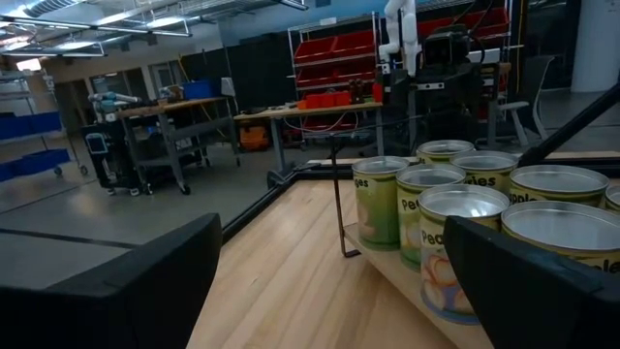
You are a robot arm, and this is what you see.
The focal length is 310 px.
nearest to cam (pixel x=168, y=217|pixel x=479, y=204): pixel x=479, y=204
pixel x=443, y=177 vs pixel x=532, y=103 farther: pixel x=532, y=103
pixel x=594, y=86 depth (feet): 13.2
pixel x=175, y=156 camera depth (feet): 12.2
pixel x=582, y=25 z-depth (feet): 13.0
est. distance pixel x=168, y=217 to pixel x=594, y=86 (feet): 17.6
